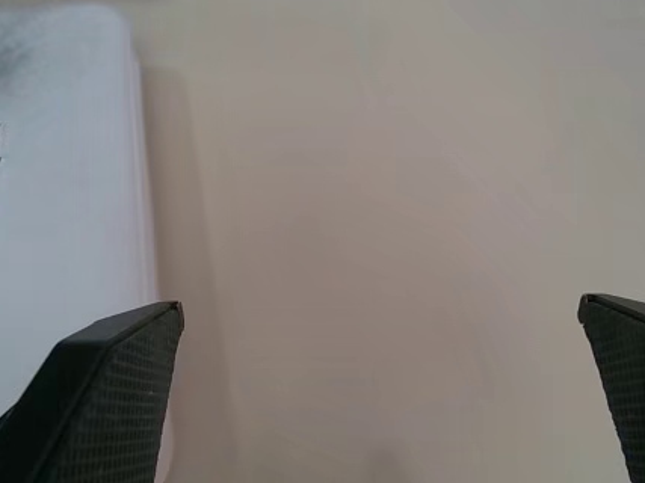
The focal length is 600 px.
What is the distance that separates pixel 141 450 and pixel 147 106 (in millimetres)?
155

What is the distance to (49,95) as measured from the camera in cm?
18.1

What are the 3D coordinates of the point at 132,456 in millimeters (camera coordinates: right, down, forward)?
(-25, 28, 77)

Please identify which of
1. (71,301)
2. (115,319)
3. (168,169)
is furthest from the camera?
(168,169)

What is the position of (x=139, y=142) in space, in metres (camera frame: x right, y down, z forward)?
(-0.055, -0.030, 0.183)

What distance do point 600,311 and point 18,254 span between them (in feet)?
0.430

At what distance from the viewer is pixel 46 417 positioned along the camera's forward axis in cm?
6.2

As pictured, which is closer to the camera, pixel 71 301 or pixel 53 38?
pixel 71 301

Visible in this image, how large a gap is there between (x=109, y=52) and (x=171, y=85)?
0.026 meters

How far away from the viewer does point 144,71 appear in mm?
219

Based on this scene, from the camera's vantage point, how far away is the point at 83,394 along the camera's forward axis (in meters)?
0.065

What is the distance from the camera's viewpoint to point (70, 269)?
14.6 cm

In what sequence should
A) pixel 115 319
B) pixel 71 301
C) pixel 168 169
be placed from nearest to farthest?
pixel 115 319 → pixel 71 301 → pixel 168 169

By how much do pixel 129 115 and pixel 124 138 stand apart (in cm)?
1.1

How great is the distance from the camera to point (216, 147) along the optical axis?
20.1 cm

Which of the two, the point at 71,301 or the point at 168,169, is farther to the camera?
the point at 168,169

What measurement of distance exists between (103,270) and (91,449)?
88mm

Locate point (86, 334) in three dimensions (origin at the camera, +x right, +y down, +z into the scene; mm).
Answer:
(-31, 12, 78)

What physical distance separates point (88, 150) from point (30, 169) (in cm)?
1.6

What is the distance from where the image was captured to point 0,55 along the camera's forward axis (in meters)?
0.190

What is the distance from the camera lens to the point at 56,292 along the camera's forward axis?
14.2 centimetres

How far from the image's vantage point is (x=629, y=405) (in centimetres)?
8.5

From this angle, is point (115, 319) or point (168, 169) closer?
point (115, 319)
